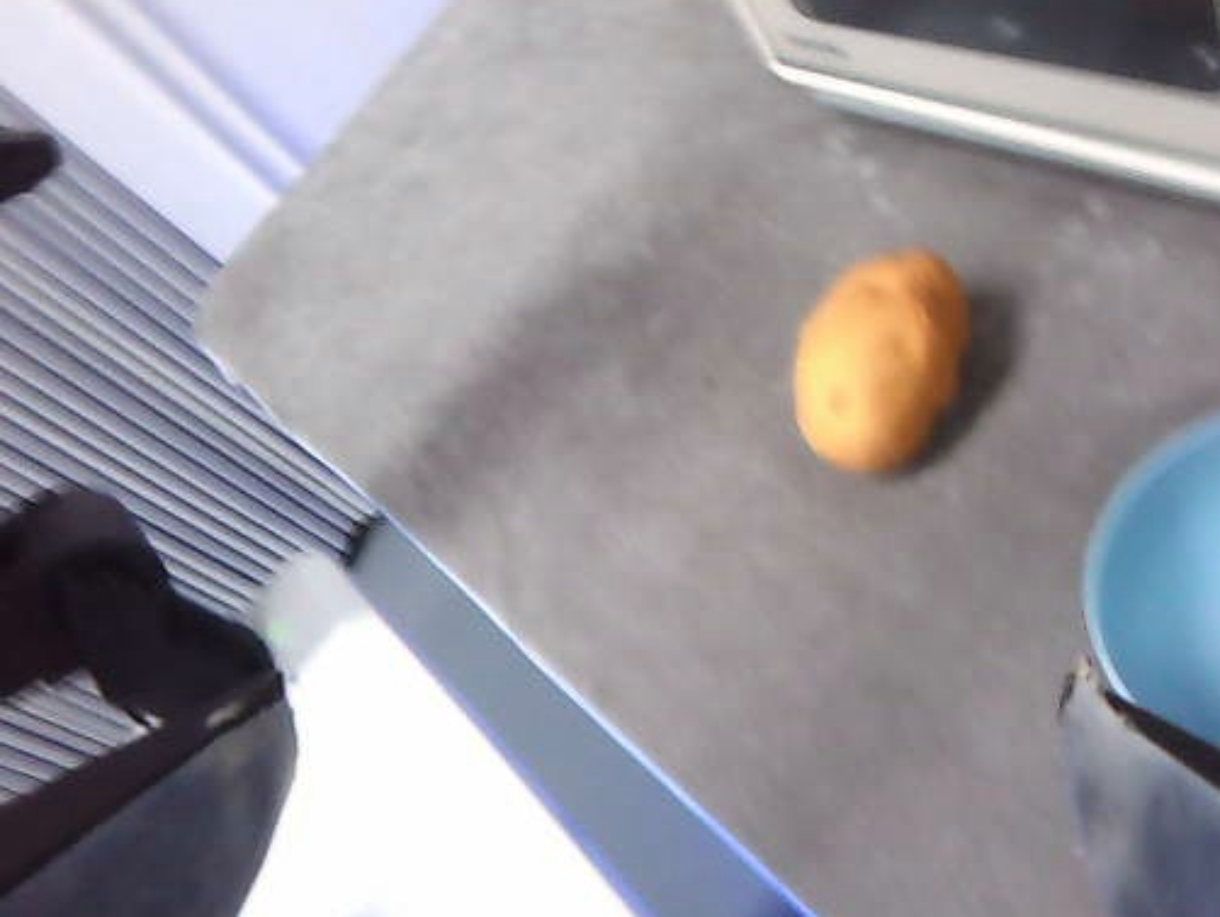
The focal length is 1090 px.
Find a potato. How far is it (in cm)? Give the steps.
Pixel: (878, 358)
Edges: (882, 254), (882, 473)
Apparent span = 473 - 254 = 219 px
Actual span ≈ 9.0 cm
Depth = focal length * actual span / apparent span = 1090 * 9.0 / 219 = 44.8 cm
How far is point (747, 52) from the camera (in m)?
0.657
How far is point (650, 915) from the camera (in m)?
0.438
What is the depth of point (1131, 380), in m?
0.427
